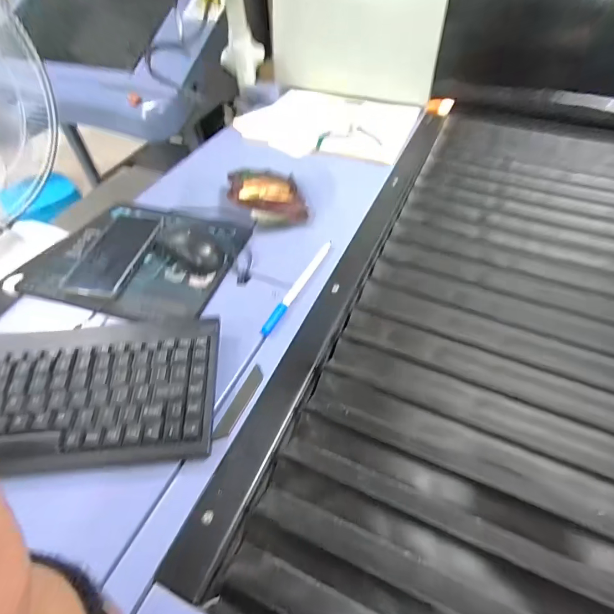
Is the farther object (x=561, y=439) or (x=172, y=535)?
(x=561, y=439)

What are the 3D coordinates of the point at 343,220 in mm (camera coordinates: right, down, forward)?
(55, -130, 550)

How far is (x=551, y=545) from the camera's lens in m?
0.295

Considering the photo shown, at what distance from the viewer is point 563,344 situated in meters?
0.406

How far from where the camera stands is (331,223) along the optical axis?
0.548 meters

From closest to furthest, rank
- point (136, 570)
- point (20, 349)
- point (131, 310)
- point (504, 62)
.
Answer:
1. point (136, 570)
2. point (20, 349)
3. point (131, 310)
4. point (504, 62)

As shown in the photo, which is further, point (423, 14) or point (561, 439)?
point (423, 14)

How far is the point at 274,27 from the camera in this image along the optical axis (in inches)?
31.57

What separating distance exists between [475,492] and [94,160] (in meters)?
2.294

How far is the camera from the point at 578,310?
17.49 inches

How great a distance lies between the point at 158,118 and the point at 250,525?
4.650 ft

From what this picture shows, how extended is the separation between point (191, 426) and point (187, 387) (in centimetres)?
3.9

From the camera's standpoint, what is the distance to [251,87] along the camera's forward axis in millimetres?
816

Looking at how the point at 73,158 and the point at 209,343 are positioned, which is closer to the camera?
the point at 209,343

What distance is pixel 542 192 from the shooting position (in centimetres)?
61.7

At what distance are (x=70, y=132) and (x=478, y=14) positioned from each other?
193.6 cm

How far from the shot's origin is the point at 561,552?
0.291 meters

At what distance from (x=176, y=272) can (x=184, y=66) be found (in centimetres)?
105.1

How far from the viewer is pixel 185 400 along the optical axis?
33.5cm

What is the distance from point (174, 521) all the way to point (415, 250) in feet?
1.395

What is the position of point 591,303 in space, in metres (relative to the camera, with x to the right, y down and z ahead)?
(0.346, -0.004, 0.443)

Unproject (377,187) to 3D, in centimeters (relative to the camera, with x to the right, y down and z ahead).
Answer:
(11.7, -20.1, 60.8)

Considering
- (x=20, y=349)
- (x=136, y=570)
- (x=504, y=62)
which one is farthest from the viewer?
(x=504, y=62)
